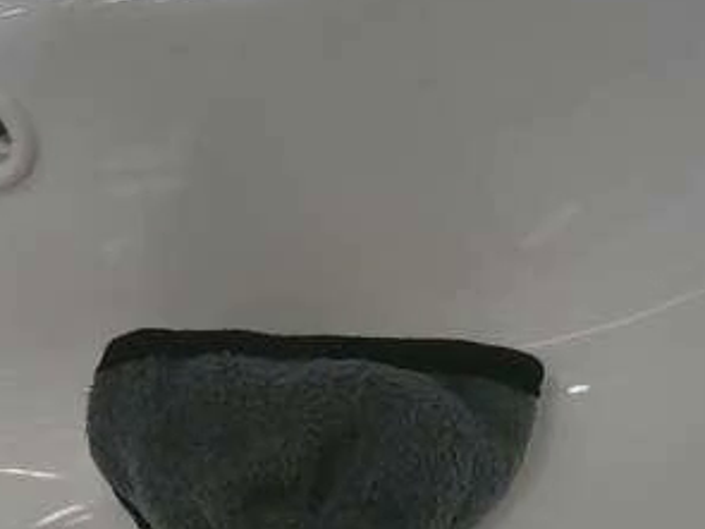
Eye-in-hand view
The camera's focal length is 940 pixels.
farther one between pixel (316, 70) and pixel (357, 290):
pixel (357, 290)
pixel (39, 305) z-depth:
252 millimeters
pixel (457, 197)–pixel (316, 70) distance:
46 millimeters
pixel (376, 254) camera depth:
239 millimeters
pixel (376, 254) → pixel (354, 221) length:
11 millimeters
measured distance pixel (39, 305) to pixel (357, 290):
87 millimeters
